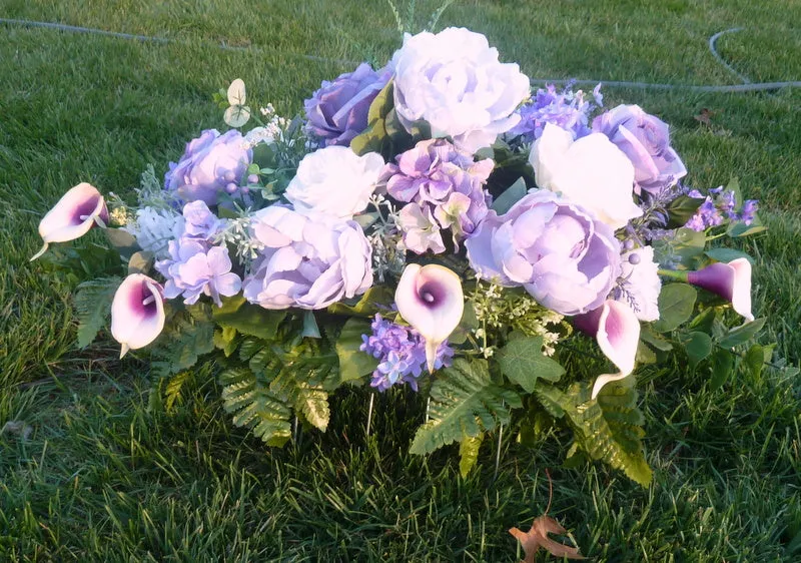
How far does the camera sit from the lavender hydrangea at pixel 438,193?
It's about 998mm away.
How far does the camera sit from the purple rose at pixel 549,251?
It's about 960mm away.
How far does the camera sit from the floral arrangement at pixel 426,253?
It's about 1062mm away.
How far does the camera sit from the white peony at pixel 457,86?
It's about 1004mm away.
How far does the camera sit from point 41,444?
It's about 1311mm away.
